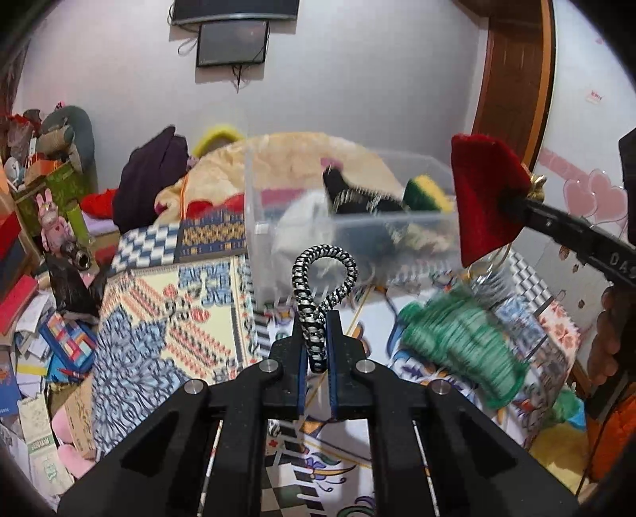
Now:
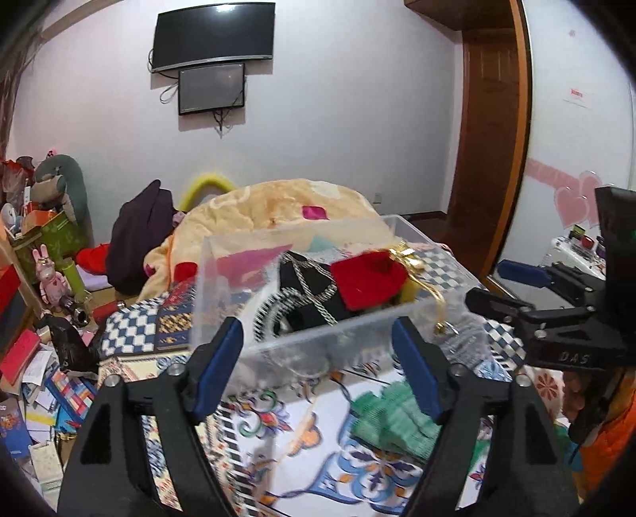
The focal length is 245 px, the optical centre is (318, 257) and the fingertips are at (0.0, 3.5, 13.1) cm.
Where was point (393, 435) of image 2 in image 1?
[447, 343]
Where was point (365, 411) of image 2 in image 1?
[416, 318]
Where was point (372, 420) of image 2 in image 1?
[423, 328]
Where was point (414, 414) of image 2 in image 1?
[467, 322]
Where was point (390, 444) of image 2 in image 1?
[445, 352]
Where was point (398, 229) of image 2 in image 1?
[430, 171]
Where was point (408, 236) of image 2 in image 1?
[439, 178]
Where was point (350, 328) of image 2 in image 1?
[402, 221]
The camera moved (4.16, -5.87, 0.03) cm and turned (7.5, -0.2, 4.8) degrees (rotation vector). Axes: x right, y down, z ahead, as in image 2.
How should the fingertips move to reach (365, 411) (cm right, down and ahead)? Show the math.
Same point in image 1: (416, 318)
Lens distortion: too large to triangulate
Estimated depth ≈ 15.9 cm
Right of the camera ≈ 3.6 cm
Down from the camera ≈ 11.9 cm
From the fingertips = (right, down, depth) - fingertips = (3.6, 11.9, 15.9) - (0.0, 3.5, 13.1) = (3.6, 8.4, 2.8) cm
If I closed now, would that point be between the fingertips? no
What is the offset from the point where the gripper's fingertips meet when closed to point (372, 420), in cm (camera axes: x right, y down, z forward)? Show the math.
Same point in image 1: (423, 328)
Lens distortion: too large to triangulate
Estimated depth ≈ 15.0 cm
Right of the camera ≈ 4.0 cm
Down from the camera ≈ 12.2 cm
From the fingertips = (right, down, depth) - fingertips = (4.0, 12.2, 15.0) - (0.0, 3.5, 13.1) = (4.0, 8.7, 1.9) cm
If I closed now, would that point be between the fingertips? no
